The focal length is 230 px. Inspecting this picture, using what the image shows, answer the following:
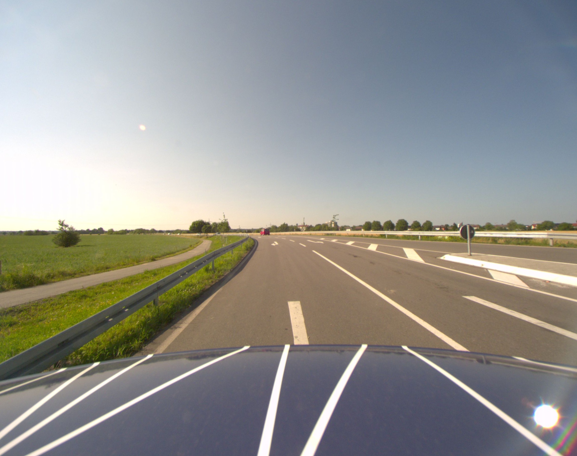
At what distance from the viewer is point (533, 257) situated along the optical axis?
32.0 feet

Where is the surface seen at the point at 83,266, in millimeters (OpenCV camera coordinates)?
(-15199, 2814, 16829)

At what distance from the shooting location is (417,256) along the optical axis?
36.3 ft

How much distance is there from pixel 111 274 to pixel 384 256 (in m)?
16.8

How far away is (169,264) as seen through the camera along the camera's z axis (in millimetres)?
19621

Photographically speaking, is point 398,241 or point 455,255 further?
point 398,241

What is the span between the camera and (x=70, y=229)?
2180 inches

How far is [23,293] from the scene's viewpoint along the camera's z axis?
953 centimetres

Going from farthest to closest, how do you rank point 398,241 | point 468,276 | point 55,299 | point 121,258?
point 121,258 > point 398,241 > point 55,299 > point 468,276

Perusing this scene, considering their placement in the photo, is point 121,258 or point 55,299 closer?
point 55,299

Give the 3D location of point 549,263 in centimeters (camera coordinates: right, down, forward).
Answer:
(959, 129, 839)

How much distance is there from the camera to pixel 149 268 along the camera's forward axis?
17691 mm

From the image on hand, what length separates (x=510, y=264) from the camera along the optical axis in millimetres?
7686

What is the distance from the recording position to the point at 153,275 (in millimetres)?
13423

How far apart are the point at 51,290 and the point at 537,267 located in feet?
60.2

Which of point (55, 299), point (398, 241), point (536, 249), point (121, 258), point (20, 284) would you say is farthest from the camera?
point (121, 258)

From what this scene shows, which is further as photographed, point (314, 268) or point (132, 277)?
point (132, 277)

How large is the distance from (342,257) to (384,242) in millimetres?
9714

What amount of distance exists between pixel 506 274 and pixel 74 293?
14.9 metres

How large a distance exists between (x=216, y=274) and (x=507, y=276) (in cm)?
914

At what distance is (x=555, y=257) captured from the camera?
9554 millimetres

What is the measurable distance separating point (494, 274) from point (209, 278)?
9.20 meters

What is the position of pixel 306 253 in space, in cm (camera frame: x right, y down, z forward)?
(108, 154, 1380)
